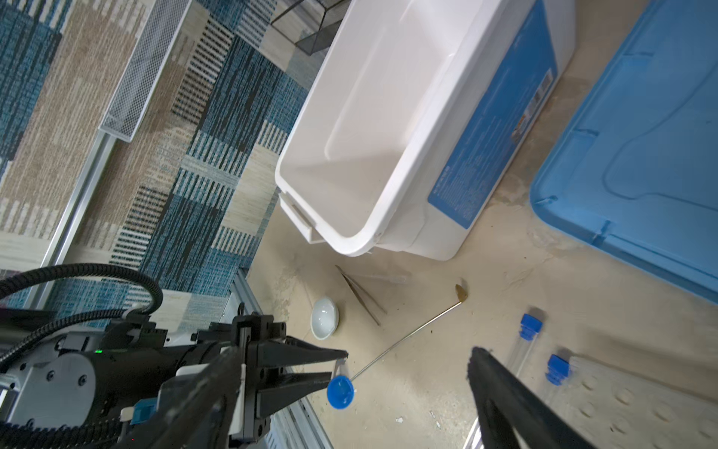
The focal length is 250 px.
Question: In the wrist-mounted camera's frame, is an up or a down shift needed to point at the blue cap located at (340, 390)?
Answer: down

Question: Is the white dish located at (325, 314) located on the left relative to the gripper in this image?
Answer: yes

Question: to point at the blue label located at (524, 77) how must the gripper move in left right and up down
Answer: right 16.3 cm, then up 9.4 cm

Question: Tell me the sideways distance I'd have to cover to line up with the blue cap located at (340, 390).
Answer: left 0.8 cm

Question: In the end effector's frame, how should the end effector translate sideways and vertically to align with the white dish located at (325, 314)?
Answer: left 4.8 cm, then down 24.8 cm

